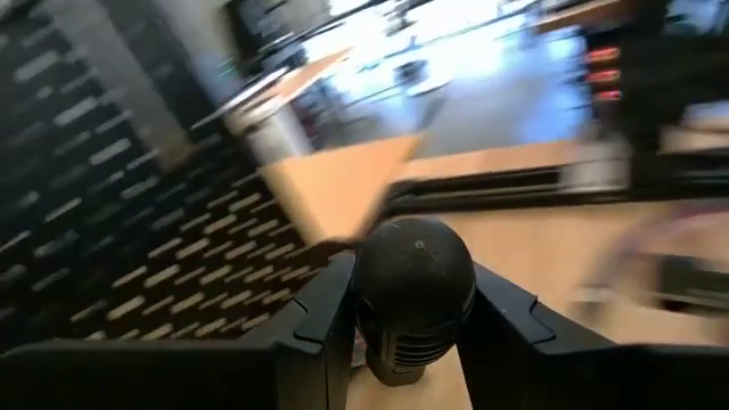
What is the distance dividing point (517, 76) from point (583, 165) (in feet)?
10.823

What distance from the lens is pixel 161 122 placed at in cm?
24.4

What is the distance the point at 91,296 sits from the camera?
22.1 centimetres

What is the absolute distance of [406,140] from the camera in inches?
37.14

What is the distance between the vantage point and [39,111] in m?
0.203

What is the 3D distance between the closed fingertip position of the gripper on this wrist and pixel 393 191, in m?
0.569

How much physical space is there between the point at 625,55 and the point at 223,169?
0.388m

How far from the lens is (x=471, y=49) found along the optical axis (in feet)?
13.010

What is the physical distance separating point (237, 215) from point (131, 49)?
128 mm

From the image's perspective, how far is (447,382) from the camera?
1.178 feet

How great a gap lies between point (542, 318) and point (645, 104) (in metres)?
0.412

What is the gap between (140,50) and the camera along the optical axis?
238 millimetres

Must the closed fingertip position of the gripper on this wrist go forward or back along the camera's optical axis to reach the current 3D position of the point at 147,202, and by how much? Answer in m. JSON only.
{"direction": "forward", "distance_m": 0.127}

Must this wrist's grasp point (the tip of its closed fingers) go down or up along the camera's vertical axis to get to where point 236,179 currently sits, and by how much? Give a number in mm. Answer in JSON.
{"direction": "up", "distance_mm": 41}

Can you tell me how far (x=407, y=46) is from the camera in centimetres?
398.1

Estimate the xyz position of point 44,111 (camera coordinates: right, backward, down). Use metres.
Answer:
(-0.181, -0.205, -0.055)

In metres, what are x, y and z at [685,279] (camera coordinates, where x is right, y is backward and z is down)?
(0.175, -0.201, 0.039)

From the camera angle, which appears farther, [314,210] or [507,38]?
[507,38]

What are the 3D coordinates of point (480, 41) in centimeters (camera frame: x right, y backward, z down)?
(120.0, -391.7, -178.1)

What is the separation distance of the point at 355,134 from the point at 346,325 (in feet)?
12.333

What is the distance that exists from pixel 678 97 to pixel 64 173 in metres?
0.507

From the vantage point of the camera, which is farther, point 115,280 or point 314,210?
point 314,210

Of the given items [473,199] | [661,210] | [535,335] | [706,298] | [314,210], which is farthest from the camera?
[314,210]

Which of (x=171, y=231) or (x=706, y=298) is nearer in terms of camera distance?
(x=706, y=298)

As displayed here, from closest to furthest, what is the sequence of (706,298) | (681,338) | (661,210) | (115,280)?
(706,298) < (115,280) < (681,338) < (661,210)

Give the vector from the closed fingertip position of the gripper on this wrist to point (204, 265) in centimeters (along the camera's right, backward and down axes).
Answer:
(-12.7, -15.3, 2.2)

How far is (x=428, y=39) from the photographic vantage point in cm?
392.9
